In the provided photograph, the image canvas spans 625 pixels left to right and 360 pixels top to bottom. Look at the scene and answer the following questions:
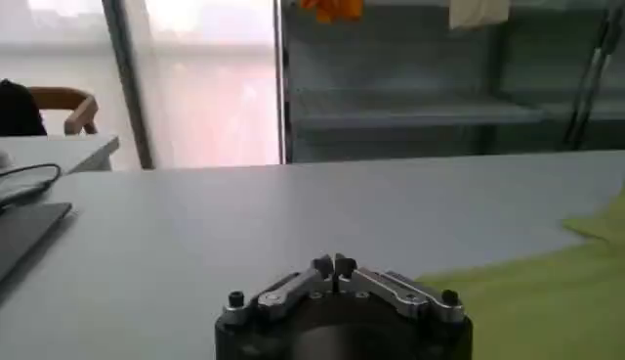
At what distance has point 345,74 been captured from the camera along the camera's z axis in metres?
1.34

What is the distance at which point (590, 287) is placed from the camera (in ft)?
0.89

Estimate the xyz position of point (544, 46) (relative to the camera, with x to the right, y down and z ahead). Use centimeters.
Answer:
(93.8, -55.7, 129.7)

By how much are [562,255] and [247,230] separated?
0.32 meters

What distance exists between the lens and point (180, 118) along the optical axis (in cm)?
156.7

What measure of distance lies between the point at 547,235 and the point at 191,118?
5.054 ft

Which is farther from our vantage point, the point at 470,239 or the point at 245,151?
the point at 245,151

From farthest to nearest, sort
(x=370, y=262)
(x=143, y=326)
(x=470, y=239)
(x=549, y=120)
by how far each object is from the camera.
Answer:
(x=549, y=120) > (x=470, y=239) > (x=370, y=262) > (x=143, y=326)

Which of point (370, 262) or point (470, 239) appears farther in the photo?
point (470, 239)

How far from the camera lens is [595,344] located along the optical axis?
0.728ft

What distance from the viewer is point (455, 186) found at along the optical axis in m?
0.45

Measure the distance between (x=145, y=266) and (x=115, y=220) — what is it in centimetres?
10.6

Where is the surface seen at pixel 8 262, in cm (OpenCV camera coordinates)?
(-26.7, 6.9, 28.1)

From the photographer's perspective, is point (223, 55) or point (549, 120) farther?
point (223, 55)

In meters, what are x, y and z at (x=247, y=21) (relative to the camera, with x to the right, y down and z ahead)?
(-0.290, -0.713, 1.407)

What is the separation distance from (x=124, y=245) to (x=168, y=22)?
4.542ft

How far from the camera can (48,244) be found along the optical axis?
0.33m

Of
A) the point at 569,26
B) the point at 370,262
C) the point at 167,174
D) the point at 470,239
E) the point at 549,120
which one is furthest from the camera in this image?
the point at 569,26

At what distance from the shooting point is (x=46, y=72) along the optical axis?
1442mm

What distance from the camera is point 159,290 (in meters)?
0.27

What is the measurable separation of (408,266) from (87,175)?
1.541ft

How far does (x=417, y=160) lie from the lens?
0.53 m

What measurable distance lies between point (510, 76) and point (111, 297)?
5.069 feet
